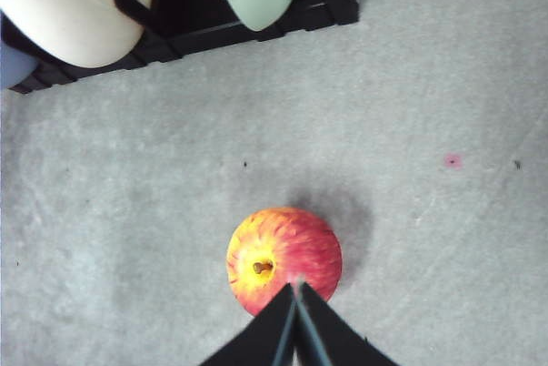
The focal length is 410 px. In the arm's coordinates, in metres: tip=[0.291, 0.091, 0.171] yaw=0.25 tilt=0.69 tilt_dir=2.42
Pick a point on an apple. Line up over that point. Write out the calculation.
Apple: at (283, 246)
Going straight down, the gripper lands at: (396, 292)
Error right in the image ~ -0.053 m
Error up in the image ~ 0.026 m
Image right, in the arm's axes = (cos(yaw), sin(yaw)) = (cos(0.25), sin(0.25)) = (0.969, 0.247)
Image up, in the arm's axes = (-sin(yaw), cos(yaw)) = (-0.247, 0.969)
Move = error right * image right + error up * image up = -0.053 * (0.969, 0.247) + 0.026 * (-0.247, 0.969) = (-0.058, 0.012) m
Target = tip + move = (0.291, 0.091) + (-0.058, 0.012) = (0.233, 0.103) m
Distance to move = sqrt((-0.058)**2 + 0.012**2) = 0.059 m
Lined up before the move (within 0.02 m)? 0.059 >= 0.02, so no
